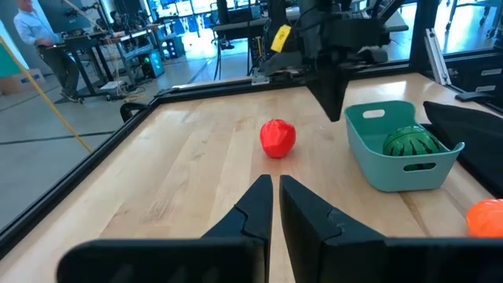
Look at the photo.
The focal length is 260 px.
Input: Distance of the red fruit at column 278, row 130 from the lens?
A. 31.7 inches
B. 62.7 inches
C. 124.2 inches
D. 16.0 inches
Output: D
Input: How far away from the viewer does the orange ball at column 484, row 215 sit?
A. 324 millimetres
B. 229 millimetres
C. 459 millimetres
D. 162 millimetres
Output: B
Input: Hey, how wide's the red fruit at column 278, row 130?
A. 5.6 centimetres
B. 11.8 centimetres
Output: A
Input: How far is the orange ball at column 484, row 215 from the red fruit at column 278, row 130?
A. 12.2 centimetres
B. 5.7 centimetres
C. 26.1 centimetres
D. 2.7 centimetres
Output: C
